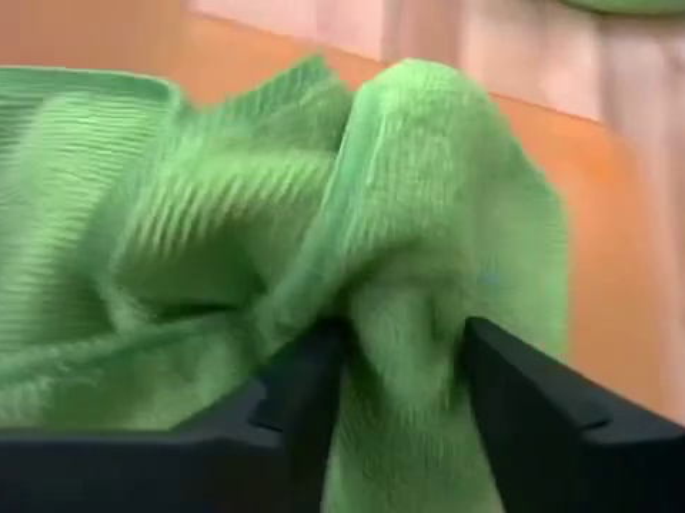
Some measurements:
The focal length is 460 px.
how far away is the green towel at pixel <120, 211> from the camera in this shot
9.9cm

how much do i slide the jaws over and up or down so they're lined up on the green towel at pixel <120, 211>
left 6.3cm; up 3.2cm

